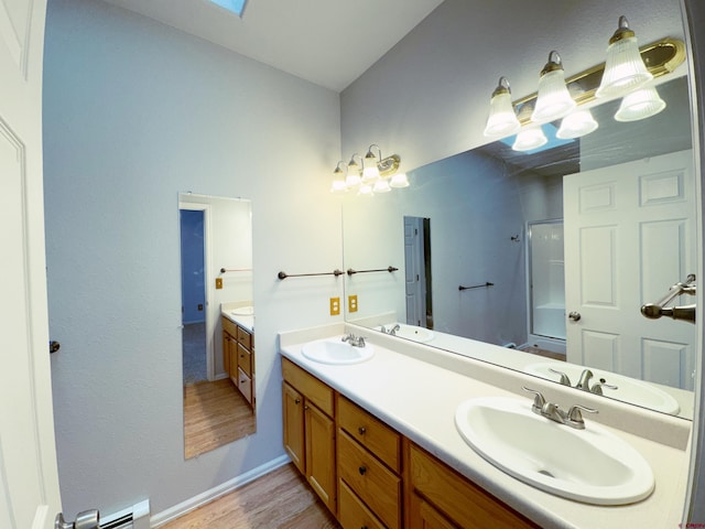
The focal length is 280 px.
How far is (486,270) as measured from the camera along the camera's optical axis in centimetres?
135

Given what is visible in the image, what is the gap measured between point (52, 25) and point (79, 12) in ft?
0.46

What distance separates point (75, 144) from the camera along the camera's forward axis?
4.11ft

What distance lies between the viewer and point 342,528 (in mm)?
1396

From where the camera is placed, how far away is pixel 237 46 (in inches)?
64.4

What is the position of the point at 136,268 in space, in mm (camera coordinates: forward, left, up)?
(1387, 1074, -19)

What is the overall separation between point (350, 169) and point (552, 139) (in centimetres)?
112

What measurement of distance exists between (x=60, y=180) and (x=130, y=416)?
114cm

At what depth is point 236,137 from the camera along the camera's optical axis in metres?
1.68

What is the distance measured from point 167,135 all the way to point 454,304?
175 centimetres

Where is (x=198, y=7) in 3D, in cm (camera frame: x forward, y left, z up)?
(136, 75, 125)

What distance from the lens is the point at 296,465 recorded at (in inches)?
67.4

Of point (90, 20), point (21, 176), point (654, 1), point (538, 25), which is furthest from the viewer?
point (90, 20)

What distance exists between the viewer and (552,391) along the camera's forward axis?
1.02 meters

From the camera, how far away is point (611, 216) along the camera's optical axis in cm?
94

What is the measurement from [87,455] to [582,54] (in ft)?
8.58

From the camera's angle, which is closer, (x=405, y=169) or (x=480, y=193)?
(x=480, y=193)

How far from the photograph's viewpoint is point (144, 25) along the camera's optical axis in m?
1.41

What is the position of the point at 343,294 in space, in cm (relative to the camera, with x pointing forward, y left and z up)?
(212, 7, -23)

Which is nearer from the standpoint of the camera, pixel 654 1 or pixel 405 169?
pixel 654 1

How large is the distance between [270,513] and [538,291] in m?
1.74

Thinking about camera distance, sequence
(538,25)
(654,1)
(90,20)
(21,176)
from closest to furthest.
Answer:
1. (21,176)
2. (654,1)
3. (538,25)
4. (90,20)
